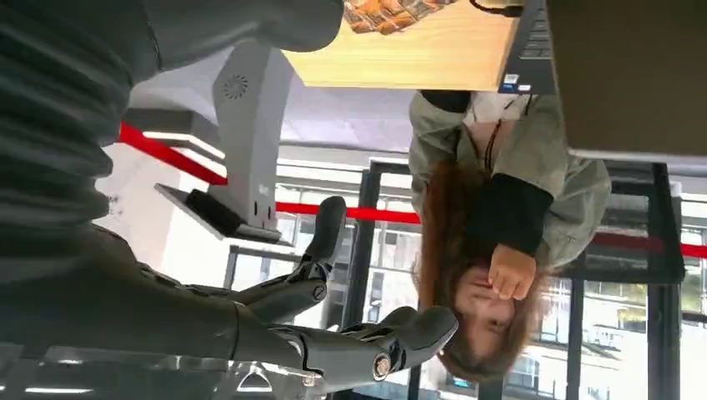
Give me the depth of the spot at [348, 19]. Measure in centimeters.
Answer: 44.5 cm or so.
What's the camera's distance to the spot at [263, 238] (centimeters)?
Answer: Close to 122.0 cm.
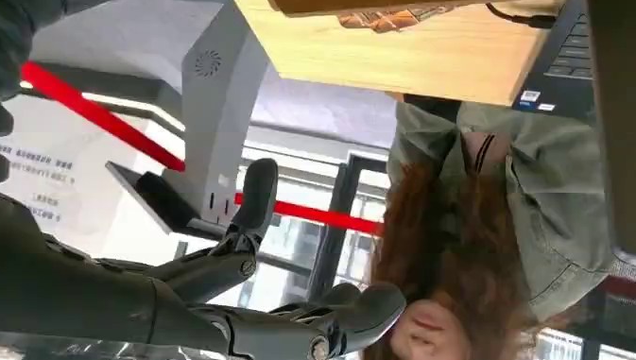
Give me the depth of the spot at [188, 209]. Measure in centimeters.
Answer: 111.1 cm or so.
What's the camera's distance to the spot at [585, 140] (centimeters)?
Answer: Close to 60.6 cm.
